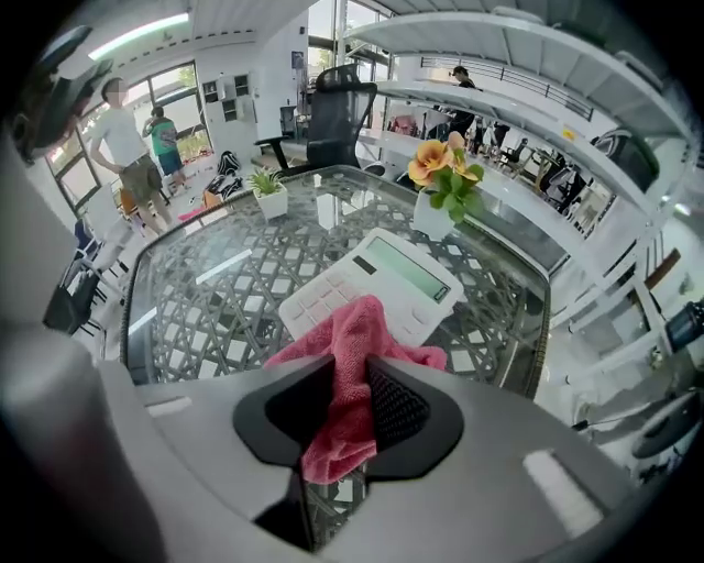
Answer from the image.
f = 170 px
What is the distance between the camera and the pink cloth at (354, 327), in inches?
roughly 4.3 in
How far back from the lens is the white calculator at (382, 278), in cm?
roughly 16.5 cm
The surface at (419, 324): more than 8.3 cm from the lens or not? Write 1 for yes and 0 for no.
1
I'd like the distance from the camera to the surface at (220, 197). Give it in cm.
roughly 114.8 cm
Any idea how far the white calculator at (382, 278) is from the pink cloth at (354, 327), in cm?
roughly 7.0 cm
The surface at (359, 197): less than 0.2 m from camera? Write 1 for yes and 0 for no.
0
